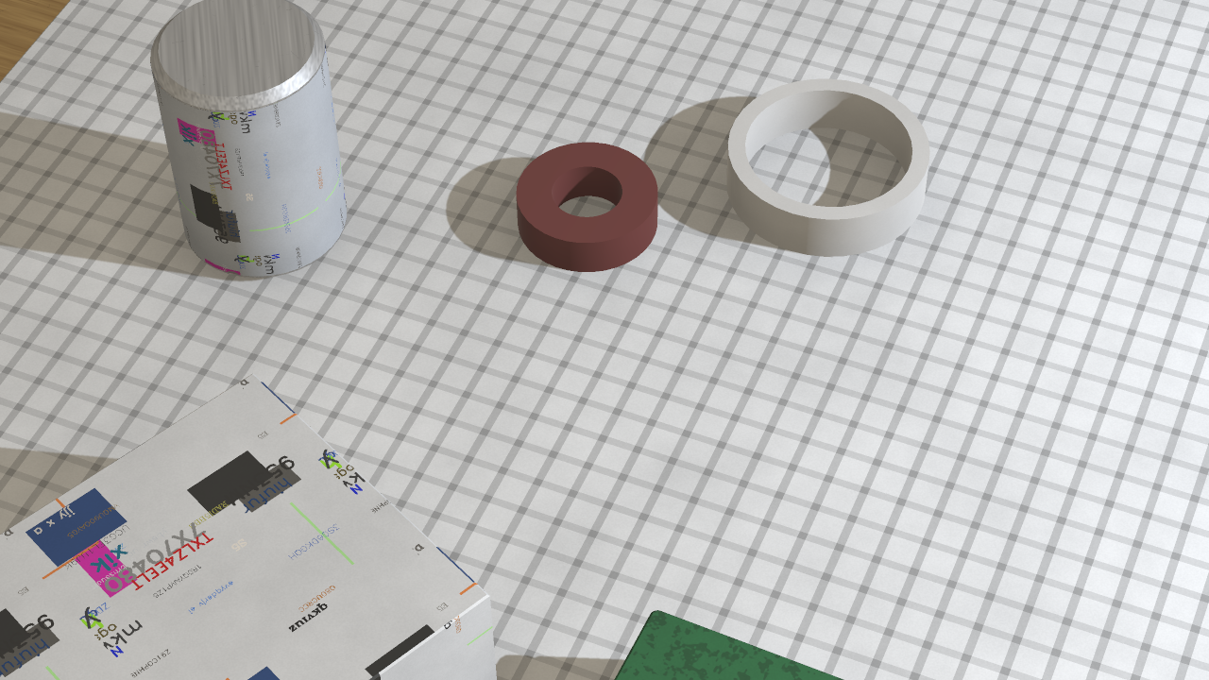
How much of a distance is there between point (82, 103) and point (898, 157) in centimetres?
39.0

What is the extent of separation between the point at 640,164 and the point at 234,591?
1.025 feet

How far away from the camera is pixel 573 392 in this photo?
1044 mm

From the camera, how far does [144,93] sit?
1.171 m

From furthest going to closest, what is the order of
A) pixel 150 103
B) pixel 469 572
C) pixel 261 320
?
1. pixel 150 103
2. pixel 261 320
3. pixel 469 572

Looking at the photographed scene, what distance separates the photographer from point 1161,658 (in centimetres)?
95.1

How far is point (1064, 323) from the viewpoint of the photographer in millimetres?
1067

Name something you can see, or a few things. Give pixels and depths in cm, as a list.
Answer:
- can [250, 134]: 102.0 cm

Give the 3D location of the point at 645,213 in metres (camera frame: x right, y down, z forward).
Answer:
(0.018, -0.056, 1.088)

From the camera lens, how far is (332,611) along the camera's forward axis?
0.891 metres

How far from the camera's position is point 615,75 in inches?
46.31

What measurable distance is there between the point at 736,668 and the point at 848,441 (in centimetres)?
15.1

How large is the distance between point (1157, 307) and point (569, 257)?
26.1 centimetres

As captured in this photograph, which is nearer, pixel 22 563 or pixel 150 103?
pixel 22 563

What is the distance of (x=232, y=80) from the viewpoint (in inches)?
39.95

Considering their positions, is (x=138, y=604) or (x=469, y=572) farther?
(x=469, y=572)

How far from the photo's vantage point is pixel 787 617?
0.966 meters

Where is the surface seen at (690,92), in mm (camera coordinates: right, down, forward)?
(41, -119, 1168)
